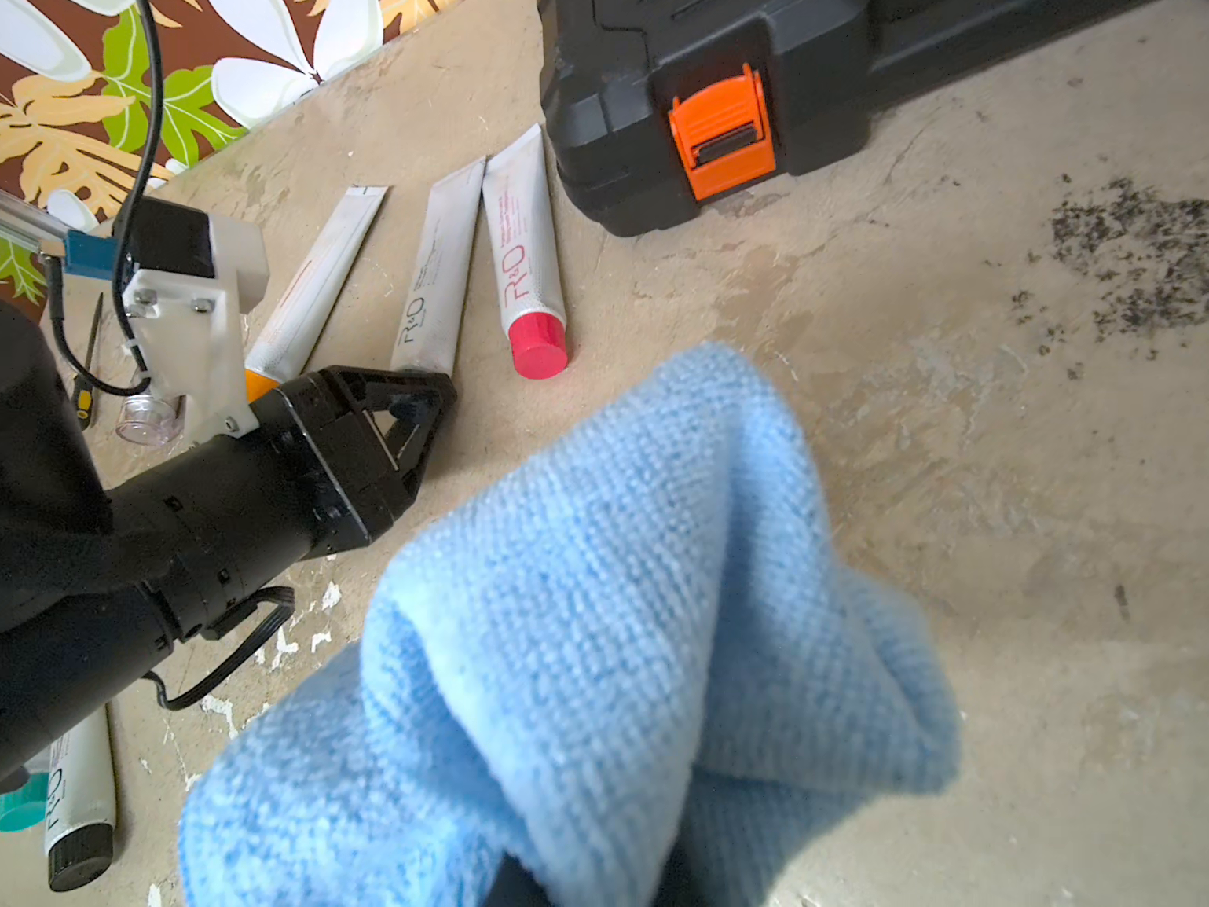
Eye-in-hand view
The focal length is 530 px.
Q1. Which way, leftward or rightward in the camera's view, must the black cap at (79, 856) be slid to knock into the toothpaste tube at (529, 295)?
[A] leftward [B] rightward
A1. [B] rightward

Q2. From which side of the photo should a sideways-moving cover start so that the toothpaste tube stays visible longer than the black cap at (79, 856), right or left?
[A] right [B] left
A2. [B] left

